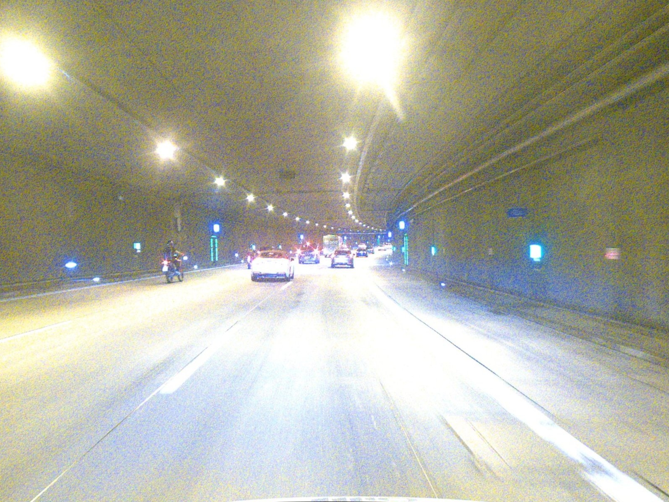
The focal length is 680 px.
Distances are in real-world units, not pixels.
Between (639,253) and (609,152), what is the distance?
2118 millimetres

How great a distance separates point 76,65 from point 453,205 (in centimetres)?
1993

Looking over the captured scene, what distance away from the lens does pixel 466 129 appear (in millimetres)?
21700

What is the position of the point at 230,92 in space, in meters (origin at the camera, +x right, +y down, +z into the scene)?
(-2.49, -3.61, 16.10)

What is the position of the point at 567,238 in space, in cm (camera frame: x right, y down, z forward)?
(542, -29, 1576)

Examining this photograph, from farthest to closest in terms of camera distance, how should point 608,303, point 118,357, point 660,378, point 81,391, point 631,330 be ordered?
point 608,303 → point 631,330 → point 118,357 → point 660,378 → point 81,391

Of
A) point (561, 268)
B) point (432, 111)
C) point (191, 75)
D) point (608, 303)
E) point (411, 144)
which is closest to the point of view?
point (608, 303)

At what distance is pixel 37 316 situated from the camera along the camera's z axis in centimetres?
1444

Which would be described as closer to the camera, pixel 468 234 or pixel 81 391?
pixel 81 391

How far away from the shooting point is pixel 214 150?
83.1 ft

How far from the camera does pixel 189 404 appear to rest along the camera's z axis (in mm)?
6576

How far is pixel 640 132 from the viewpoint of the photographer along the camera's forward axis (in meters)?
12.0

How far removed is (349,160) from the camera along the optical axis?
29667mm

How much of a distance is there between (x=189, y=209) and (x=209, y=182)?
1250cm

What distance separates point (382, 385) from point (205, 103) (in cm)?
1145

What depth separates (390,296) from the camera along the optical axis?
71.9ft

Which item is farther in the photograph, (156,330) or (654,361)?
(156,330)

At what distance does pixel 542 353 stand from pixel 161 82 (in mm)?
9846

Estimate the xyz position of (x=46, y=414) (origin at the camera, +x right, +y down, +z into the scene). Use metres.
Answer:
(-2.61, 1.41, 6.10)

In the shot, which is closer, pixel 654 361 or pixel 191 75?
pixel 654 361

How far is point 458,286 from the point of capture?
2603 cm

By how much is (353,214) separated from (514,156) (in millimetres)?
58822

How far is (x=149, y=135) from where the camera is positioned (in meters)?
21.7
